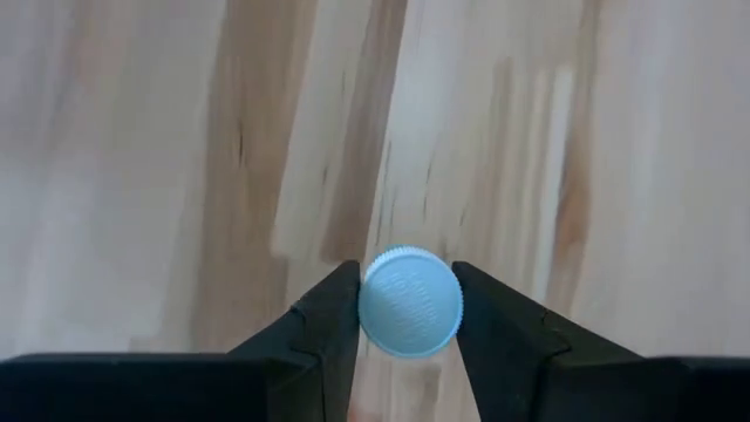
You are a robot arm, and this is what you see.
> Quick check: width of the white cap near (410, 293), in centimeters?
2.5 cm wide.
> I want to know how far the white cap near (410, 293) is from the camera. [centimeters]
About 9.0 cm.
